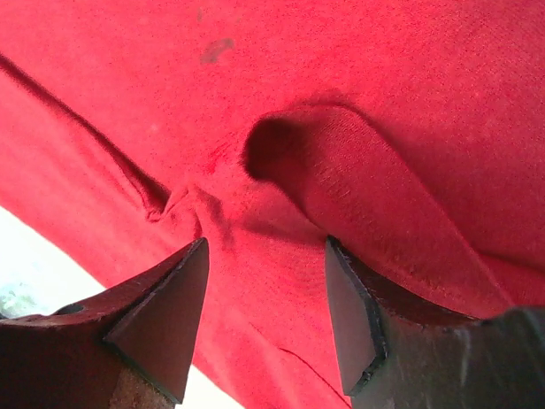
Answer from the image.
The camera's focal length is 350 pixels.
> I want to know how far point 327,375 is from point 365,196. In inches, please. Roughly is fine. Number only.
5
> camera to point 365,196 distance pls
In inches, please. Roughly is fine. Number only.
5
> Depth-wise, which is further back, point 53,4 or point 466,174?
point 53,4
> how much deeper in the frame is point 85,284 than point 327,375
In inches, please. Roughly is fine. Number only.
4
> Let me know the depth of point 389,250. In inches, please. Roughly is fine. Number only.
5
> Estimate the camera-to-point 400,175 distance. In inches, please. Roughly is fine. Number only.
5
